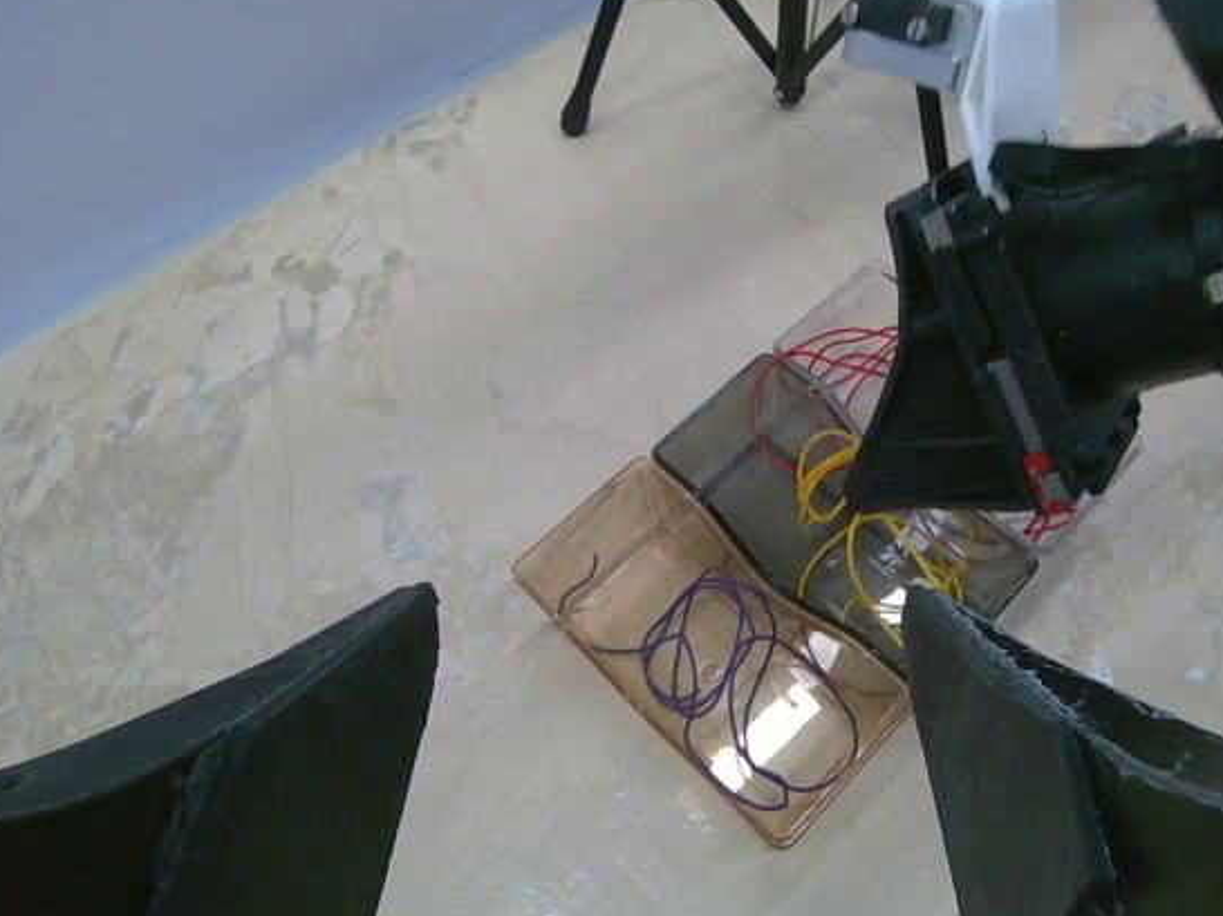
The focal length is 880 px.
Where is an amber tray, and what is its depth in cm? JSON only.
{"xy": [614, 565], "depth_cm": 44.1}
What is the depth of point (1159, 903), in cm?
6.6
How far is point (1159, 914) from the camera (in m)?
0.065
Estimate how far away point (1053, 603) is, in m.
0.425
